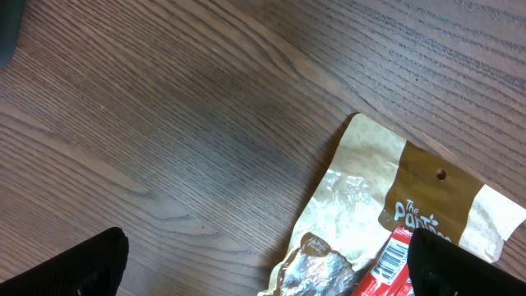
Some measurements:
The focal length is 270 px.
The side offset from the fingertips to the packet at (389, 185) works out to 3 inches right.
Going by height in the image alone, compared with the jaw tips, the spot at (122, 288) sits lower.
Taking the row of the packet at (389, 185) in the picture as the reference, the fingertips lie below it.
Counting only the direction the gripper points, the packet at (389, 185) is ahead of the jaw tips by 3 inches.
